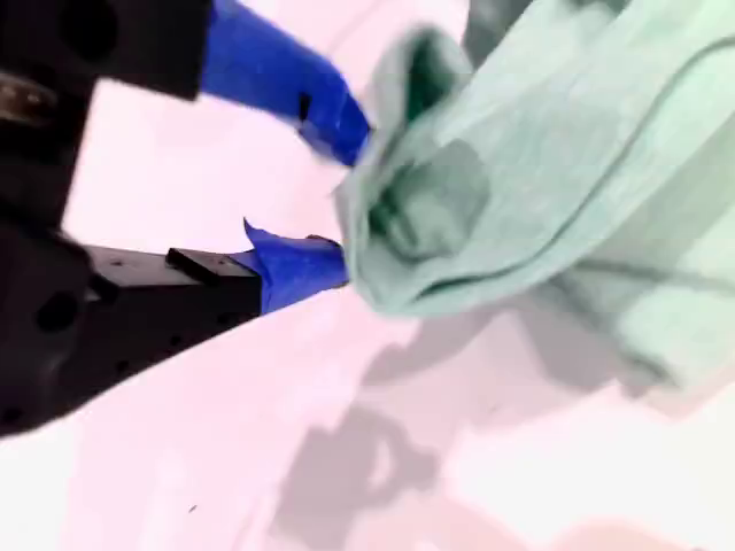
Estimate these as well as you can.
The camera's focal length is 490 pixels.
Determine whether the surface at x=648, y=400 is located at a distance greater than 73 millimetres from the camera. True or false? true
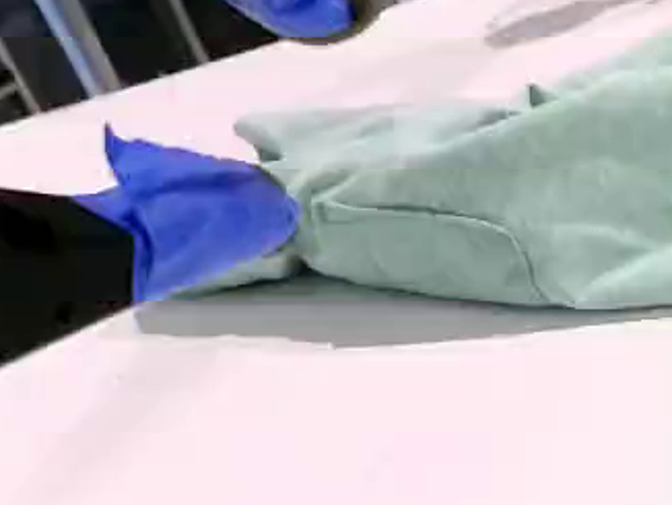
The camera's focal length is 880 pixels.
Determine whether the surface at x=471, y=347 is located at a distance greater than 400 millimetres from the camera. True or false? false
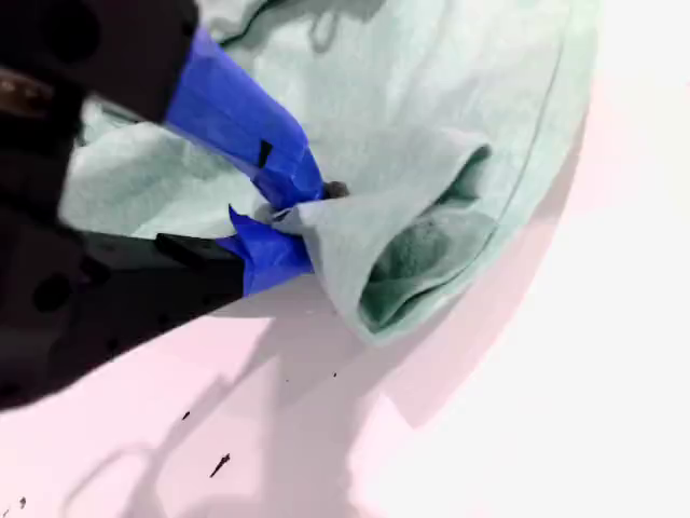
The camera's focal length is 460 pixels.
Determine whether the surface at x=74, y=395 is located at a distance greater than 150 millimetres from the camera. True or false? true
